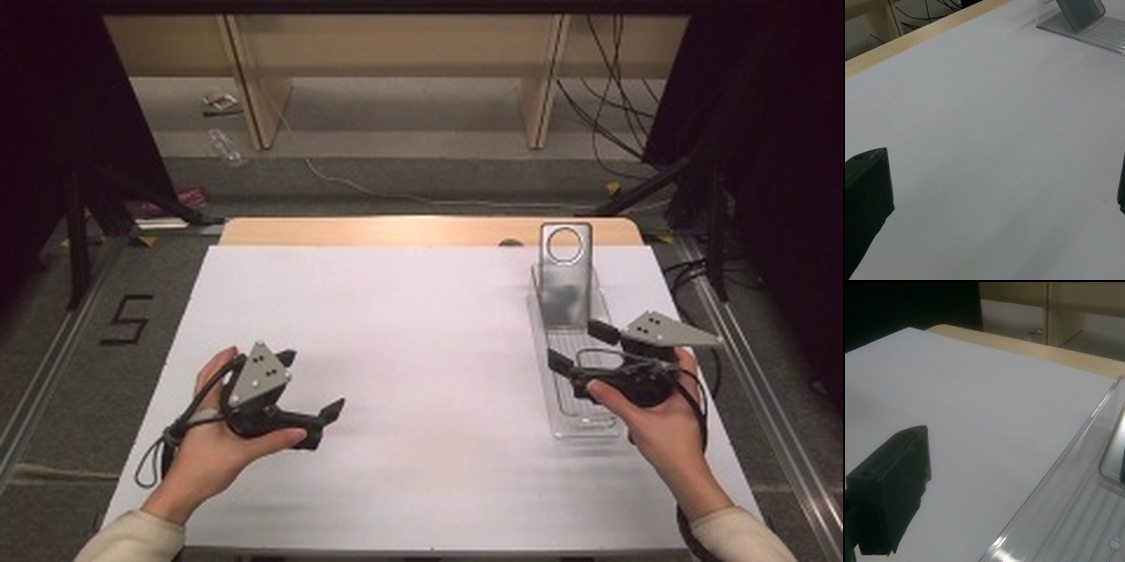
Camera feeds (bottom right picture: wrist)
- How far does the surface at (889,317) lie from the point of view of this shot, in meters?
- The depth is 1.273m.
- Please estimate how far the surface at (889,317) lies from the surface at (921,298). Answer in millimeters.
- I'd say 185mm.
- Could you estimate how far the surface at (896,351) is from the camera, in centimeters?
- 53.6cm from the camera.
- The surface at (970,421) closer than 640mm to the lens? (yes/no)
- Yes
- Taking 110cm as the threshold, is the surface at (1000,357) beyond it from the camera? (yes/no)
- No
